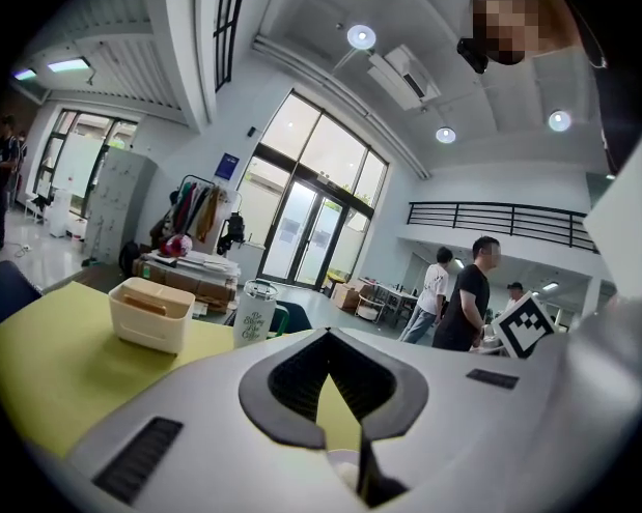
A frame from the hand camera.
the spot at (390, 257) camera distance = 474 centimetres
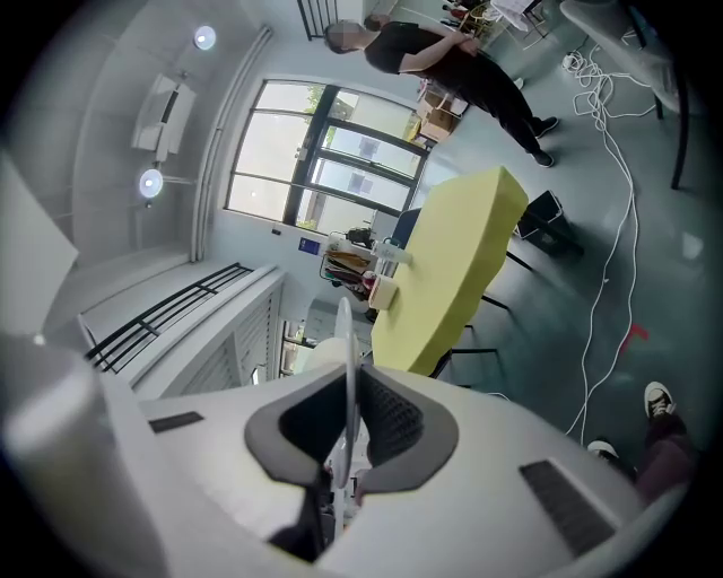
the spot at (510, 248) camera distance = 98 centimetres
